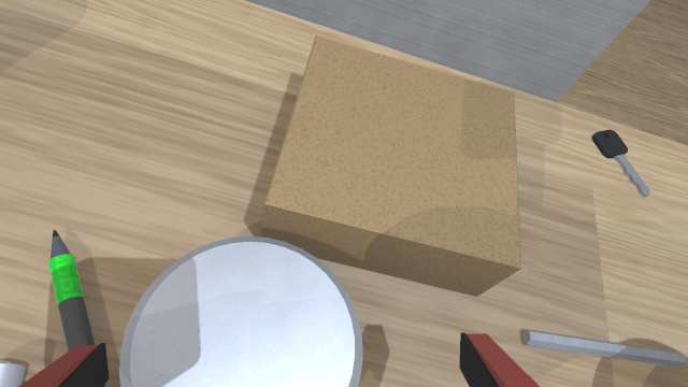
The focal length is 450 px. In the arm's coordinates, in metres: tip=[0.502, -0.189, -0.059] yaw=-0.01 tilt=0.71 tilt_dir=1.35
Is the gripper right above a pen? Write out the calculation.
Pen: at (69, 296)
Going straight down, the gripper lands at: (281, 364)
Error right in the image: about -0.082 m
Error up in the image: about 0.029 m
Image right, in the arm's axes = (cos(yaw), sin(yaw)) = (cos(-0.01), sin(-0.01)) = (1.000, -0.010)
Image up, in the arm's axes = (-sin(yaw), cos(yaw)) = (0.010, 1.000)
Move = error right * image right + error up * image up = -0.082 * (1.000, -0.010) + 0.029 * (0.010, 1.000) = (-0.082, 0.030) m
New position = tip + move = (0.502, -0.189) + (-0.082, 0.030) = (0.420, -0.159) m
Length of the move = sqrt((-0.082)^2 + 0.030^2) = 0.087 m
Lined up (within 0.02 m)? 0.087 >= 0.02, so no
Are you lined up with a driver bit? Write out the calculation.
Driver bit: at (603, 348)
Going straight down, the gripper lands at: (281, 364)
Error right in the image: about 0.158 m
Error up in the image: about 0.013 m
Image right, in the arm's axes = (cos(yaw), sin(yaw)) = (cos(-0.01), sin(-0.01)) = (1.000, -0.010)
Image up, in the arm's axes = (-sin(yaw), cos(yaw)) = (0.010, 1.000)
Move = error right * image right + error up * image up = 0.158 * (1.000, -0.010) + 0.013 * (0.010, 1.000) = (0.158, 0.011) m
New position = tip + move = (0.502, -0.189) + (0.158, 0.011) = (0.660, -0.178) m
Length of the move = sqrt(0.158^2 + 0.011^2) = 0.158 m
Lined up (within 0.02 m)? 0.158 >= 0.02, so no
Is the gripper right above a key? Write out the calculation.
Key: at (617, 152)
Going straight down, the gripper lands at: (281, 364)
Error right in the image: about 0.217 m
Error up in the image: about 0.137 m
Image right, in the arm's axes = (cos(yaw), sin(yaw)) = (cos(-0.01), sin(-0.01)) = (1.000, -0.010)
Image up, in the arm's axes = (-sin(yaw), cos(yaw)) = (0.010, 1.000)
Move = error right * image right + error up * image up = 0.217 * (1.000, -0.010) + 0.137 * (0.010, 1.000) = (0.218, 0.135) m
New position = tip + move = (0.502, -0.189) + (0.218, 0.135) = (0.720, -0.054) m
Length of the move = sqrt(0.218^2 + 0.135^2) = 0.256 m
Lined up (within 0.02 m)? 0.256 >= 0.02, so no
